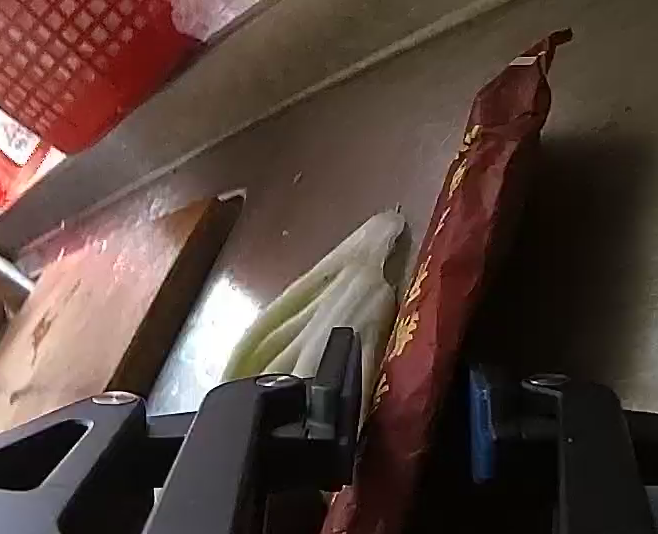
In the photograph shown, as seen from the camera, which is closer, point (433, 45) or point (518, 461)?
point (518, 461)

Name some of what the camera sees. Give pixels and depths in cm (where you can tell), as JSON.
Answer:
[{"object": "wrapper", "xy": [472, 225], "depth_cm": 13.1}, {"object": "cabbage leaf", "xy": [333, 305]}]

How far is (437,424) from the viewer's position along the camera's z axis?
0.373 feet

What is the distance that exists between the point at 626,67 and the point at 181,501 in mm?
162

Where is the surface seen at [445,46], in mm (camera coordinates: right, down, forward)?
(44, -84, 275)

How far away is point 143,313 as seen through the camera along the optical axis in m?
0.307

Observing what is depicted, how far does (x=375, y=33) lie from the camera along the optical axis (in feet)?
0.972

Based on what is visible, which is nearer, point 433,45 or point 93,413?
point 93,413

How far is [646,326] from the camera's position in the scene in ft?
0.436

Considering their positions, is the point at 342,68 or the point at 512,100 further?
the point at 342,68

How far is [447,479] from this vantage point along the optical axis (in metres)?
0.122

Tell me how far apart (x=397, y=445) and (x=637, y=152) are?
0.094 metres

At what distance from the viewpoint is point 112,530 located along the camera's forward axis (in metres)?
0.077

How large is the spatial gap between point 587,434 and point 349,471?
0.033 m

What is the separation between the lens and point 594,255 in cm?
15.4

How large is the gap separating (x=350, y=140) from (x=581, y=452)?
22.2 centimetres

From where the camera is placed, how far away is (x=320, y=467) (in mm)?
96

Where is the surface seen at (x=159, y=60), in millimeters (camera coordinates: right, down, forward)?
(-93, -109, 384)
